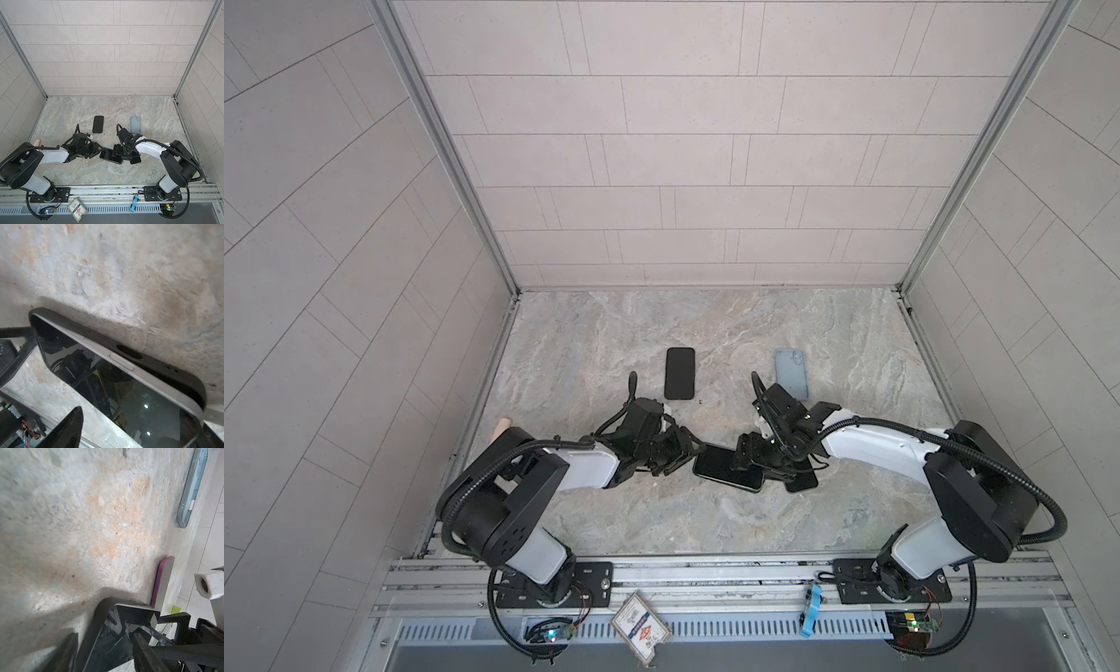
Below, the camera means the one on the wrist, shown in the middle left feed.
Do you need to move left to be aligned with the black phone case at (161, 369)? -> No
